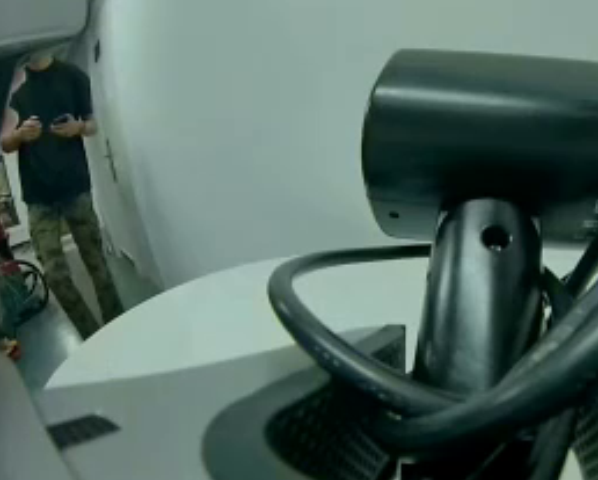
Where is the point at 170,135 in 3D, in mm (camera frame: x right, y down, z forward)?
(-501, -363, 1388)

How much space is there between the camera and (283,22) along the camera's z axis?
66.0 centimetres

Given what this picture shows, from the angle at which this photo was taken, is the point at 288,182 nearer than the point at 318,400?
No

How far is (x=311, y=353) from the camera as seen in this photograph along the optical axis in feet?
0.288

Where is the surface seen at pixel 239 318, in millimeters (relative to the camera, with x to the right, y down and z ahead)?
(-89, 116, 574)

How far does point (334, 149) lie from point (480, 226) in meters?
0.588

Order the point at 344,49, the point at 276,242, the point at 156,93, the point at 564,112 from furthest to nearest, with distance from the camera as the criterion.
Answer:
the point at 156,93
the point at 276,242
the point at 344,49
the point at 564,112

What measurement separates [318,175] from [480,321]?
65.4cm

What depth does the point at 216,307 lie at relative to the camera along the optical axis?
0.623 metres

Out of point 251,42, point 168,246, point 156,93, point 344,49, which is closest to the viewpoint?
point 344,49

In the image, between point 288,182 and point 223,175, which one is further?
point 223,175

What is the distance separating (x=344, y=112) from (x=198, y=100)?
0.655 meters

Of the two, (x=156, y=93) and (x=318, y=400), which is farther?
(x=156, y=93)

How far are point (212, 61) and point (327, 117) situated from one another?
504 millimetres

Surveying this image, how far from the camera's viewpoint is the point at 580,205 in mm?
81

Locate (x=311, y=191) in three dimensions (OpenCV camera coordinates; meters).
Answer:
(0.024, -0.100, 0.762)

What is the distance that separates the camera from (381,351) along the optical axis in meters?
0.095

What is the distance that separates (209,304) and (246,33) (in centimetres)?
58.4

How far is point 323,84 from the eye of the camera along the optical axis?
0.623 meters

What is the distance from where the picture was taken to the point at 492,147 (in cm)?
8.8

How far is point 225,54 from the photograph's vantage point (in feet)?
2.897

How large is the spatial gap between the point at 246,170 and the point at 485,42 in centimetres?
71.1

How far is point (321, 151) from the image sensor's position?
0.692 m
